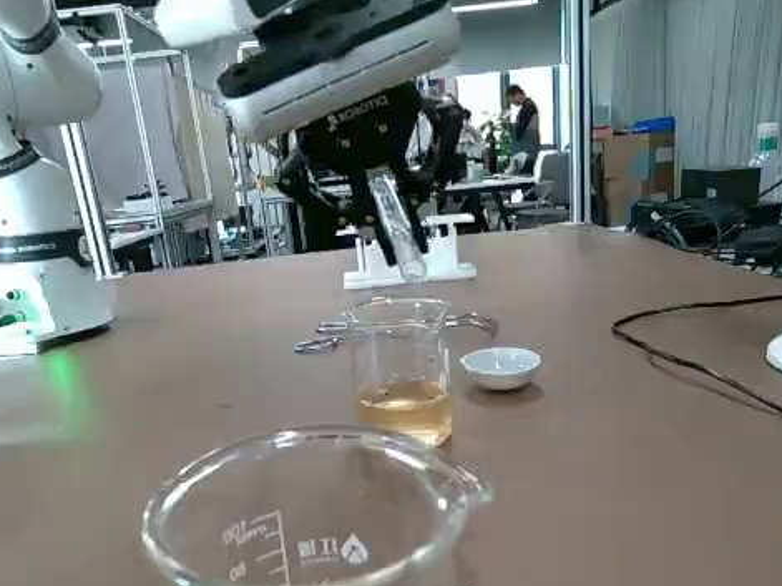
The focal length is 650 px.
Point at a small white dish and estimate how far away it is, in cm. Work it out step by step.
Position in the image: (495, 369)
Edge pixels: (465, 369), (537, 369)
Apparent size = 537 − 465 = 72 px
True size ≈ 6.0 cm
Distance from the camera = focal length × true size / apparent size = 650 × 6.0 / 72 = 54.2 cm
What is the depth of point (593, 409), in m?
0.503
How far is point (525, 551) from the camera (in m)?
0.337
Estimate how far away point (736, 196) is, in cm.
127.0
